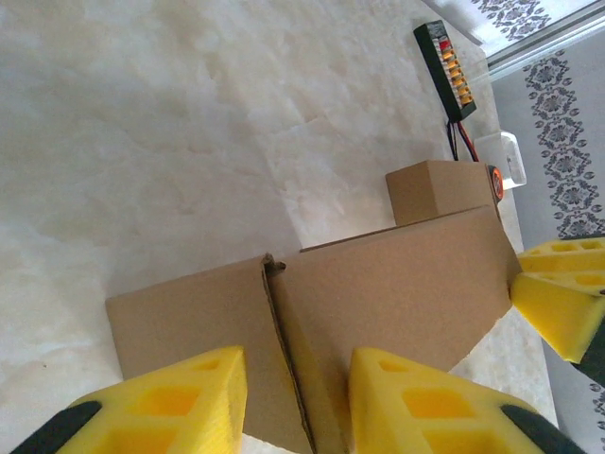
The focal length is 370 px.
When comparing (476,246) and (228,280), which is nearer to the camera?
(228,280)

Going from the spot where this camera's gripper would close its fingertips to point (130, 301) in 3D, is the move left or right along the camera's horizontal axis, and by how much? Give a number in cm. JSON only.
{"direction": "left", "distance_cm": 8.4}

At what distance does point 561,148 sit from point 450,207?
0.459 m

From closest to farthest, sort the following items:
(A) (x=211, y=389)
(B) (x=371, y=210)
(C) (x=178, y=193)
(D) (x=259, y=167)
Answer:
1. (A) (x=211, y=389)
2. (C) (x=178, y=193)
3. (D) (x=259, y=167)
4. (B) (x=371, y=210)

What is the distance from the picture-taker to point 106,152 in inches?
8.60

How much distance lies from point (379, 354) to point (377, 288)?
39mm

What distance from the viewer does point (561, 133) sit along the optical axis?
676 millimetres

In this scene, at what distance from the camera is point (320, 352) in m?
0.099

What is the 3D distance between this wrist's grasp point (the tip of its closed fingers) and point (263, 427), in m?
0.034

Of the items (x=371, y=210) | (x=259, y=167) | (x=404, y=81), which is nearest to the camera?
(x=259, y=167)

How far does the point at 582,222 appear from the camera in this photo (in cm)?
64.3

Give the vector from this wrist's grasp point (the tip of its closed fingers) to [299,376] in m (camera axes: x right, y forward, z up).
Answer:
(0.000, 0.006, -0.005)

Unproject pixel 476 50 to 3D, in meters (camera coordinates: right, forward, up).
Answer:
(0.334, 0.681, 0.332)

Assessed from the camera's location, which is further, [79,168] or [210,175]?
[210,175]

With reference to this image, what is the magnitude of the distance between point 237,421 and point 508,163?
1.923ft

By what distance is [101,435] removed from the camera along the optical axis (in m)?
0.056

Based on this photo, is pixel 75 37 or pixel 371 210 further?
pixel 371 210

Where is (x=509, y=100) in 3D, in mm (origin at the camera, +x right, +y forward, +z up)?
(432, 747, 262)

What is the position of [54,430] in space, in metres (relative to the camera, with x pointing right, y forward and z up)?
(-0.037, 0.056, -0.031)

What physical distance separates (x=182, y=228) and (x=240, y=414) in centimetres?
17.1

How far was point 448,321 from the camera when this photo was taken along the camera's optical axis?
142 mm

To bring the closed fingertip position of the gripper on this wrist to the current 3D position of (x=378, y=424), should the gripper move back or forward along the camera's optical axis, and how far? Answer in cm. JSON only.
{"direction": "back", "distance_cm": 2.7}

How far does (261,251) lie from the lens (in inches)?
10.96

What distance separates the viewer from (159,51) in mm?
254

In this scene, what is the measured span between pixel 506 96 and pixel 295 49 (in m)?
0.600

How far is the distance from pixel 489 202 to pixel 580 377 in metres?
0.423

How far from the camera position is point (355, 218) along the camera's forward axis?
1.176ft
